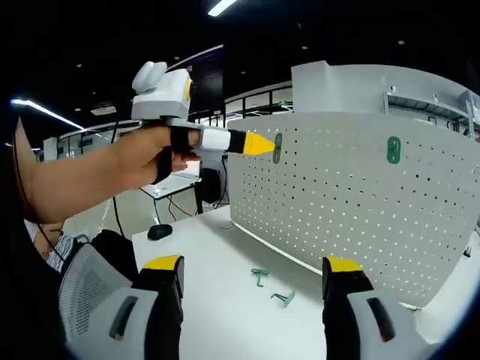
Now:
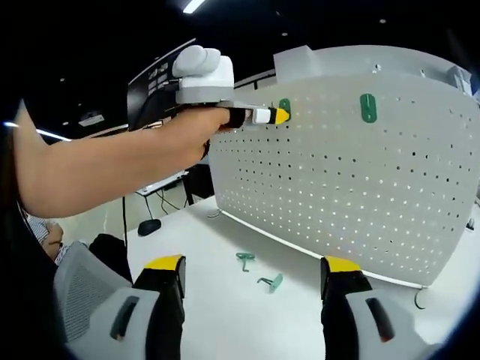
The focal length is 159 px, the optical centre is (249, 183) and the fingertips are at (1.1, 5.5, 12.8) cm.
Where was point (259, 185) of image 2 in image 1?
[271, 202]
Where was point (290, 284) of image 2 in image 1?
[302, 301]
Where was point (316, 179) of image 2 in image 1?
[326, 204]
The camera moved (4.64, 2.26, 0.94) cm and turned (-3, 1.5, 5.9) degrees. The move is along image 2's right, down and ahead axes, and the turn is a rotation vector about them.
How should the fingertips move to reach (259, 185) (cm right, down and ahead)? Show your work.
Match in image 1: (271, 202)
Lens distortion: small
Without the rotation = (271, 202) rotated by (3, -1.5, -5.9) degrees = (268, 191)
Disparity in x = 268 - 259 = 9 px, too small to triangulate
Estimated depth ≈ 38.9 cm
Right of the camera = (x - centre x) × depth / focal length = (259 - 249) × 38.9 / 159 = 2.4 cm
Down from the camera = (y - centre y) × depth / focal length = (185 - 183) × 38.9 / 159 = 0.5 cm
From the fingertips = (right, down, depth) - fingertips = (2.4, 0.5, 38.9) - (1.1, 5.5, 12.8) = (1.3, -5.0, 26.1) cm
If I closed now, would that point be between the fingertips? no
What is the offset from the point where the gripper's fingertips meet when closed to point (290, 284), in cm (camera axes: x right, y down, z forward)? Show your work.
Match in image 1: (302, 301)
Lens distortion: too large to triangulate
Estimated depth ≈ 26.1 cm
Right of the camera ≈ 8.0 cm
Down from the camera ≈ 19.9 cm
From the fingertips = (right, down, depth) - fingertips = (8.0, 19.9, 26.1) - (1.1, 5.5, 12.8) = (6.9, 14.4, 13.3) cm
If I closed now, would that point be between the fingertips? no
